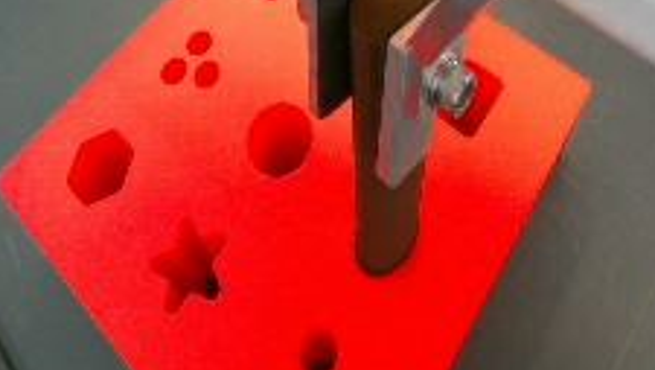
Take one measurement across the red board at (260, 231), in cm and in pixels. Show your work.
Real size ≈ 23.4 cm
Opposite edges: (51, 121), (463, 338)
Size in pixels = √((463 − 51)² + (338 − 121)²) = 466 px
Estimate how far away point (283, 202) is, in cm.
22.4
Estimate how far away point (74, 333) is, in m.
0.259
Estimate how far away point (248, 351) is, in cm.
19.8
